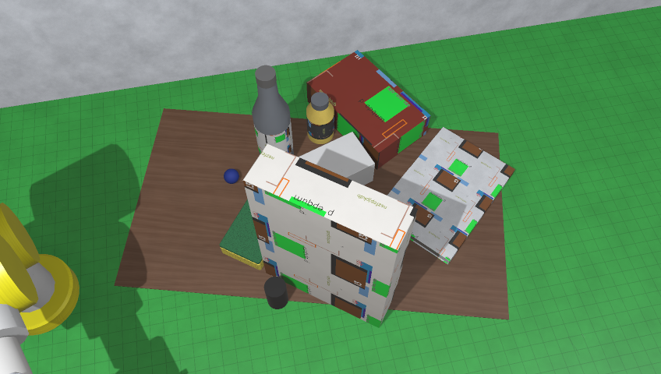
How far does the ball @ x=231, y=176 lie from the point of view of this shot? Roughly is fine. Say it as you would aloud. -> one hundred three centimetres
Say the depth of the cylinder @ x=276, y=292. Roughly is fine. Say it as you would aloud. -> ninety centimetres
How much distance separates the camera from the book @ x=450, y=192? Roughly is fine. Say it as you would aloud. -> one hundred three centimetres
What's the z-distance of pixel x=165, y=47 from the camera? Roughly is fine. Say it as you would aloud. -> one hundred thirty-two centimetres
